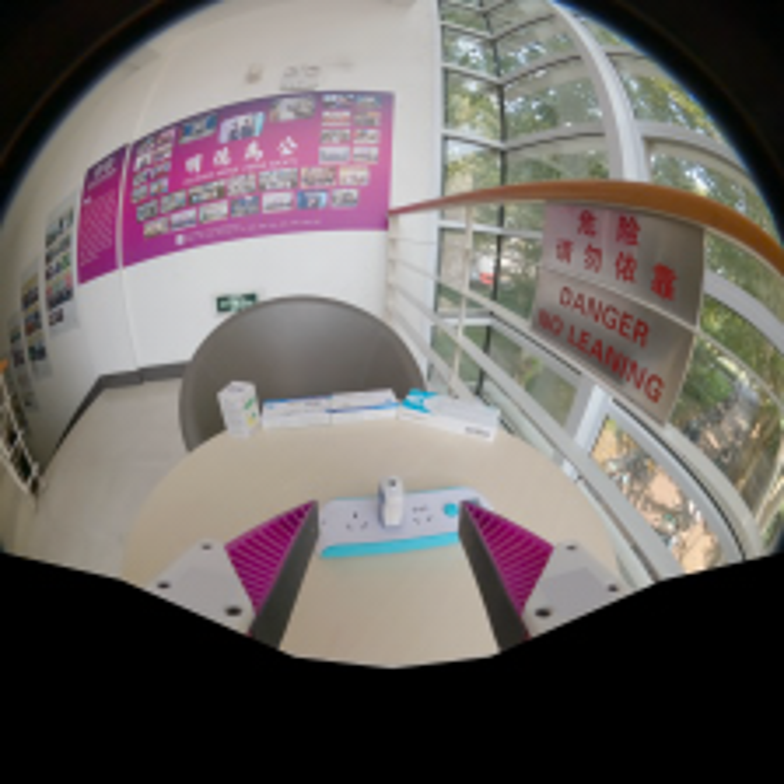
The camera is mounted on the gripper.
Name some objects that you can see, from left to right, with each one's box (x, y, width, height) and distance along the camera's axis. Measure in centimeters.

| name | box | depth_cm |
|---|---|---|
| gray chair | [178, 298, 246, 154] | 104.4 |
| small white box | [217, 382, 42, 56] | 40.8 |
| green exit sign | [217, 294, 42, 21] | 197.8 |
| small white box | [262, 396, 67, 31] | 48.4 |
| white power strip | [315, 486, 175, 70] | 28.0 |
| small white box | [329, 388, 70, 36] | 50.1 |
| white plug adapter | [378, 476, 28, 52] | 26.2 |
| small white box | [399, 388, 101, 53] | 46.8 |

